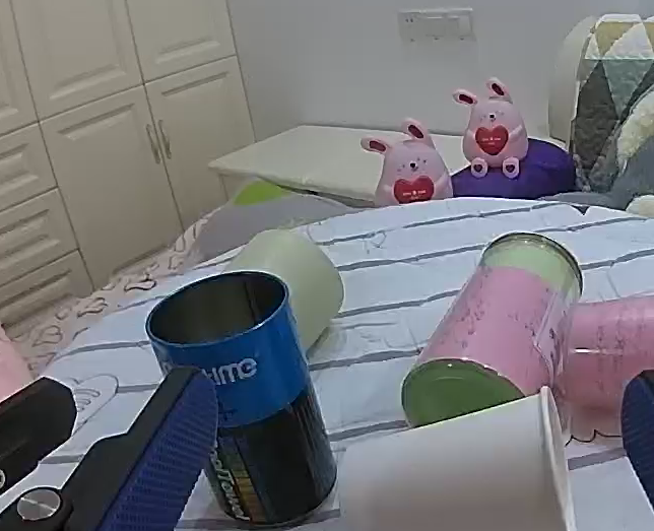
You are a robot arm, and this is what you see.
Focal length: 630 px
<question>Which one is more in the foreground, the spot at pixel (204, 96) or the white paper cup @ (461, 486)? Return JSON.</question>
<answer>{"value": "white paper cup @ (461, 486)"}</answer>
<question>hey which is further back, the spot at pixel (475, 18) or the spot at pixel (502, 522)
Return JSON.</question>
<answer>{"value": "spot at pixel (475, 18)"}</answer>
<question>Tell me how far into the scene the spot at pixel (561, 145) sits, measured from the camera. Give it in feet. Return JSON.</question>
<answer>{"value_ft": 3.8}</answer>
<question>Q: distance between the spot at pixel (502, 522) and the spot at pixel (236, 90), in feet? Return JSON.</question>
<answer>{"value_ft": 7.3}</answer>
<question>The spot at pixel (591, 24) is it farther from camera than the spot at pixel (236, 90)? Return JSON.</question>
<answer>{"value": false}</answer>
